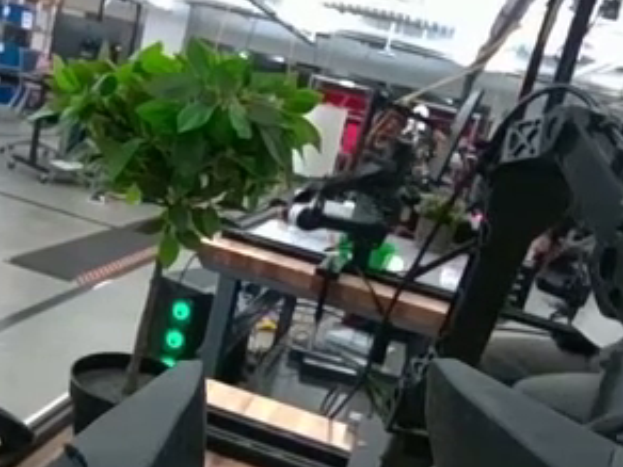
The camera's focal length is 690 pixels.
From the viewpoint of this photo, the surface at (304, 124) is 642 mm away.
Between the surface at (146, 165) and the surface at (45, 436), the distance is 319 mm.
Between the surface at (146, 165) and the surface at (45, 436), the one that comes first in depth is the surface at (146, 165).
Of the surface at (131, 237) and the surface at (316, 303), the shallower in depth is the surface at (316, 303).
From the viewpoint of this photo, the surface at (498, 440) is 80 mm away.
